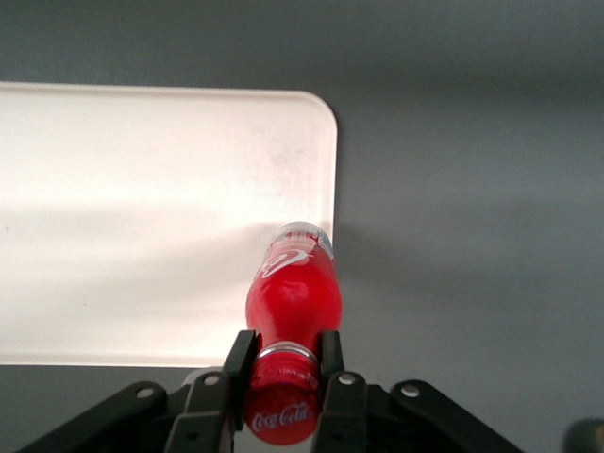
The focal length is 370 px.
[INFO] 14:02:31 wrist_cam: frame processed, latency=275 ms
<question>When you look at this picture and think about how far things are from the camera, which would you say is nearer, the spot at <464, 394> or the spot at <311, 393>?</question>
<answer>spot at <311, 393></answer>
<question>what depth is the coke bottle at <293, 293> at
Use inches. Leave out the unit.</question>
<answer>6.6</answer>
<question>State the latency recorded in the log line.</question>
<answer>The recorded latency is 275 ms.</answer>
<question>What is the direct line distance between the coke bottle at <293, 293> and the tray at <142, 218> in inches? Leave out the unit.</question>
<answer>9.1</answer>
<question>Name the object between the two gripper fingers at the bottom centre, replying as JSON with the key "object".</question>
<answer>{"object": "Coca-Cola bottle"}</answer>
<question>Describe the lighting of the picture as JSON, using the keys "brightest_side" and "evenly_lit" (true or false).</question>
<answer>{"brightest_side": "left", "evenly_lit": false}</answer>
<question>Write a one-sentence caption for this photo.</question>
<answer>A black gripper holds a red Coca-Cola bottle by its cap end beside a white tray on a grey surface.</answer>
